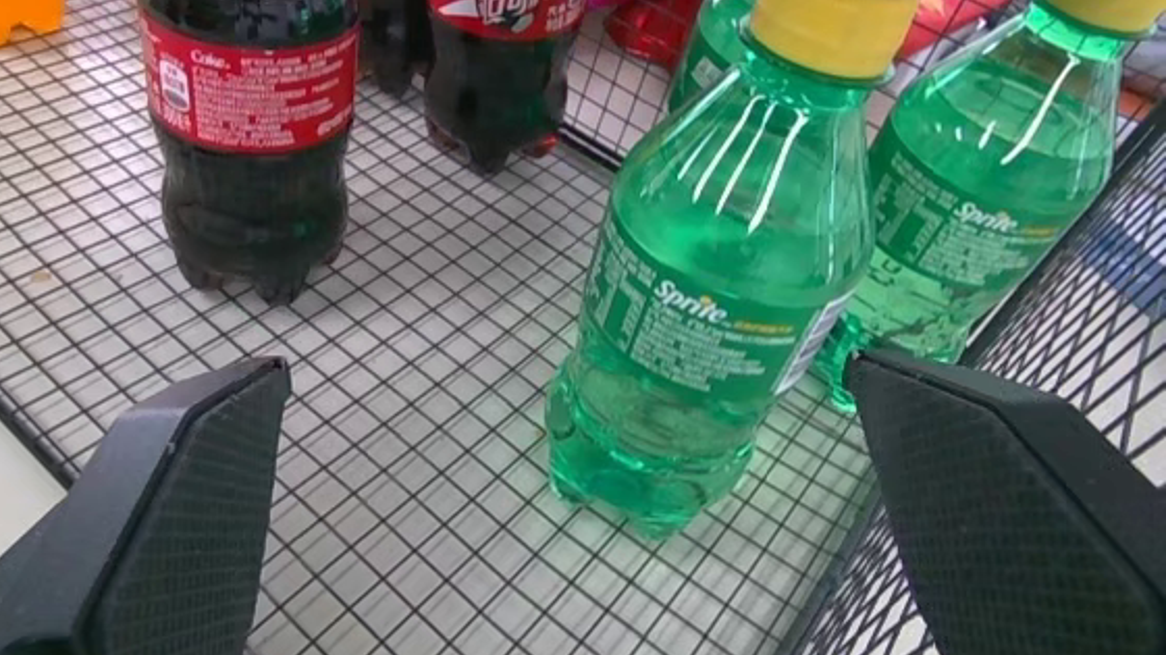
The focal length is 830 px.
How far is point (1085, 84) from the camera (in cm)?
21.6
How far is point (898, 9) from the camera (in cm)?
15.3
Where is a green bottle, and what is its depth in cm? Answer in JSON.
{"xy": [720, 265], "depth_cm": 17.6}
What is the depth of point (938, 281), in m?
0.251
